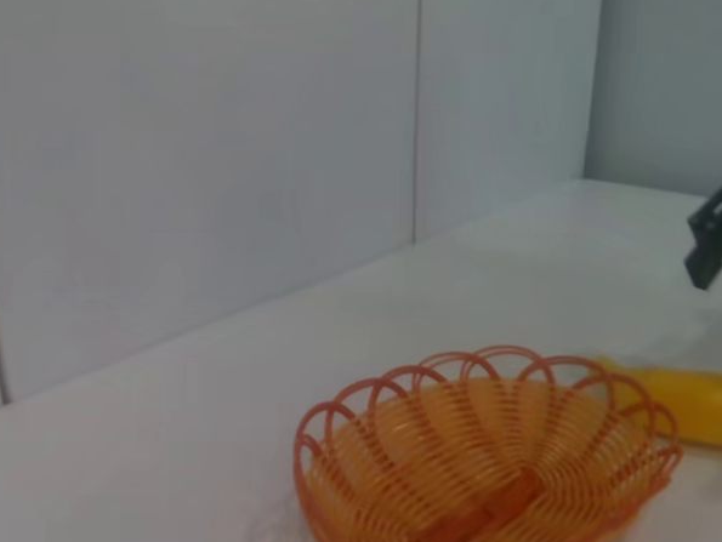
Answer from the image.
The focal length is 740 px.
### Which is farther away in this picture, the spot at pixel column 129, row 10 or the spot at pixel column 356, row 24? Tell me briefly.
The spot at pixel column 356, row 24 is further away.

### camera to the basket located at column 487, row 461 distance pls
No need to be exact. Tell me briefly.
35 cm or so.

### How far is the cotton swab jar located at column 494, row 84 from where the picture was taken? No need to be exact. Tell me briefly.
This photo doesn't show any cotton swab jar.

